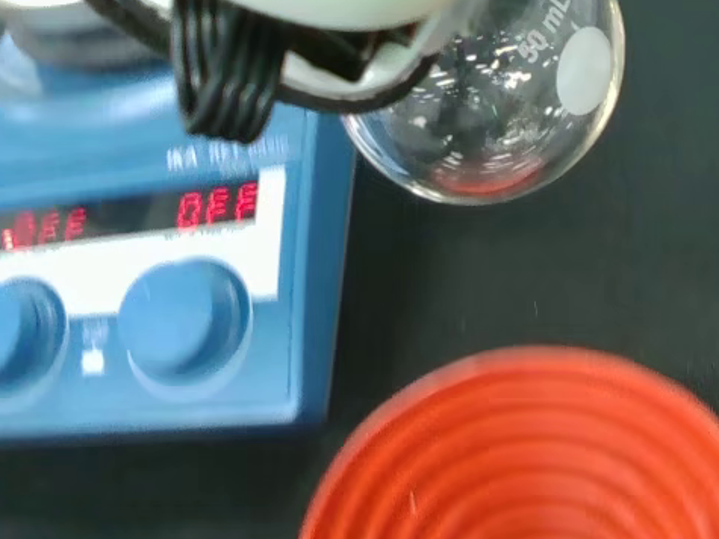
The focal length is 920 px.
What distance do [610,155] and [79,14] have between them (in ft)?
0.587

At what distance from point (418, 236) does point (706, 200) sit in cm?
8.0

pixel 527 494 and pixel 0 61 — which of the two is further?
pixel 0 61

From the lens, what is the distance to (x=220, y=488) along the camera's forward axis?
0.856 ft

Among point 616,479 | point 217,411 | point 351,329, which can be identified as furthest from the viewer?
point 351,329

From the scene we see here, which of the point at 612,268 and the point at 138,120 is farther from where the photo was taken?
the point at 138,120

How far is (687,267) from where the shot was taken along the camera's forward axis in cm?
23.5

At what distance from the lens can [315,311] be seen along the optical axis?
0.240m

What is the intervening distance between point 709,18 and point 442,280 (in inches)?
4.21

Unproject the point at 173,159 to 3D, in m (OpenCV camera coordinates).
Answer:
(-0.055, -0.033, 0.277)

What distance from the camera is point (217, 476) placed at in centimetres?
26.3

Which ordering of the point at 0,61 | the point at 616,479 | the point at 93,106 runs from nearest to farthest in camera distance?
the point at 616,479, the point at 93,106, the point at 0,61

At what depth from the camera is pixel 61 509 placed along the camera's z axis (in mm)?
275

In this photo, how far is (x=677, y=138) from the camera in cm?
25.1

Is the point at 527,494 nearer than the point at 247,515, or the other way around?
the point at 527,494

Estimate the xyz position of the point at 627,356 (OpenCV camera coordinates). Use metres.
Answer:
(0.067, 0.022, 0.230)

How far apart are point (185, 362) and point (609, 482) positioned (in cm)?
10.4

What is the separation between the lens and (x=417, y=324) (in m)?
0.258

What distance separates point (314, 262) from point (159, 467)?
0.079 meters

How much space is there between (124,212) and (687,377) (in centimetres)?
16.3

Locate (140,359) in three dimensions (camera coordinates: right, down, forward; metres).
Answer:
(-0.055, 0.023, 0.235)

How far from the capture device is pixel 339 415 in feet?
0.832

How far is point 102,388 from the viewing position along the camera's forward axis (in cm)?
24.6
